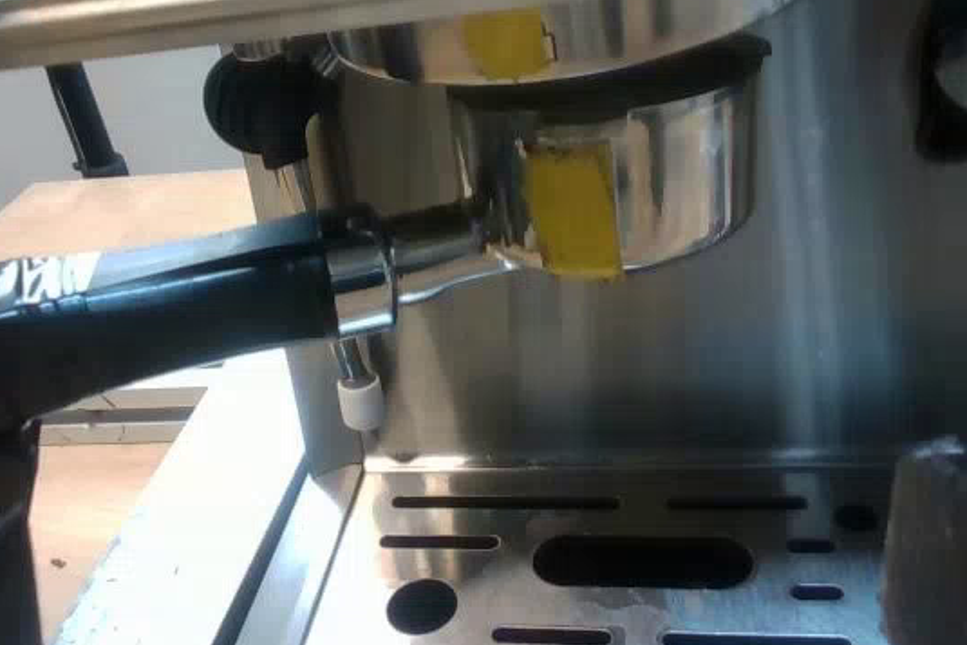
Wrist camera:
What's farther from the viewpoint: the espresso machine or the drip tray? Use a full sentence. Between the espresso machine and the drip tray, the one lying at greater depth is the drip tray.
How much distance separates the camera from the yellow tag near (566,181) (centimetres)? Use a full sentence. The distance from the camera to the yellow tag near (566,181) is 20 cm.
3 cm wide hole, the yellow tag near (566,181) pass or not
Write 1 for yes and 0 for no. 1
